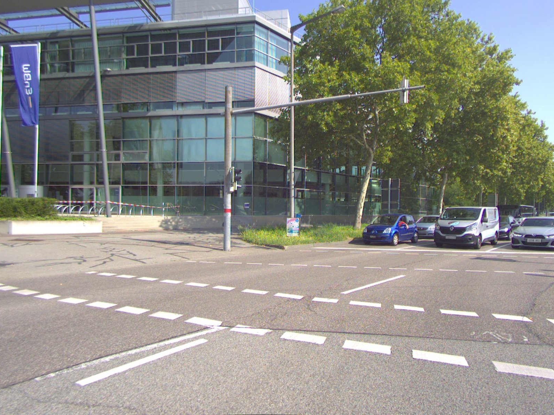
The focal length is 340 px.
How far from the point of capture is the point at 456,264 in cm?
1032

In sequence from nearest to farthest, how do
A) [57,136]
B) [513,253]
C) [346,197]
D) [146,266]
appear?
[146,266] < [513,253] < [57,136] < [346,197]

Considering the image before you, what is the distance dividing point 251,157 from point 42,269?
69.1 ft

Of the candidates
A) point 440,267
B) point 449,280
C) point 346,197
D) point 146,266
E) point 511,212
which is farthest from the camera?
point 511,212

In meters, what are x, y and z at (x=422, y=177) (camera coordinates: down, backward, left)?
(-3.14, -38.56, -16.14)

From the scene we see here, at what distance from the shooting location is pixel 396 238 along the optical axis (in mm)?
17521

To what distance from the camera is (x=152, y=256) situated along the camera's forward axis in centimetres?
1086

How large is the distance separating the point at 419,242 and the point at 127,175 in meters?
40.5

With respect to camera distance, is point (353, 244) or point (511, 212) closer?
point (353, 244)

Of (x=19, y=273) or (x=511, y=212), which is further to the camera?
(x=511, y=212)

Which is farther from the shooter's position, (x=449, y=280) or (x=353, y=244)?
(x=353, y=244)

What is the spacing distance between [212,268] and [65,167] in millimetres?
36658

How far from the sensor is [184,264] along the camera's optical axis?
9.64m

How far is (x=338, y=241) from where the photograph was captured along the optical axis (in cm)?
1752

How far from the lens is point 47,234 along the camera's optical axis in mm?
15191

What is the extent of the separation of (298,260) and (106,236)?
9755 mm

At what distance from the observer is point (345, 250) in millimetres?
13517

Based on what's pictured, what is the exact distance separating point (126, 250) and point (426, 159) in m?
30.8

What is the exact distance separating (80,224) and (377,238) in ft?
53.1

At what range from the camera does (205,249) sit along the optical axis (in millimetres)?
12729

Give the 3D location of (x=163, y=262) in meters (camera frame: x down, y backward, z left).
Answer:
(1.55, -9.87, 3.34)

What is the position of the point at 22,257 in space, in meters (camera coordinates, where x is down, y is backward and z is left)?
(1.42, -9.73, 7.49)

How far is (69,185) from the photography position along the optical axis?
101ft
